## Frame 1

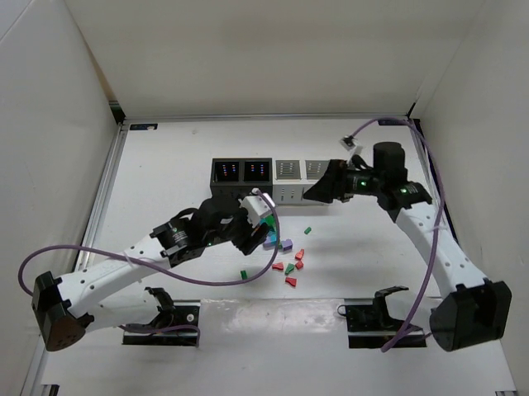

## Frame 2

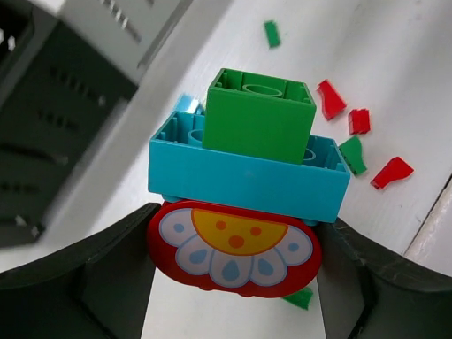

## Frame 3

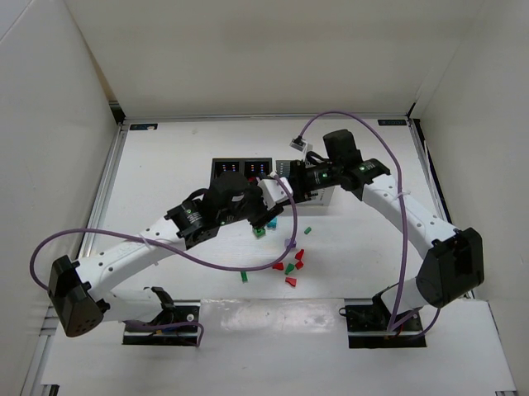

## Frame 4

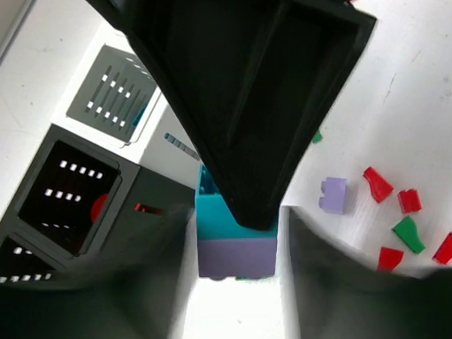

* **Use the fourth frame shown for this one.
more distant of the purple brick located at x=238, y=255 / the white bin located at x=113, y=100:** the white bin
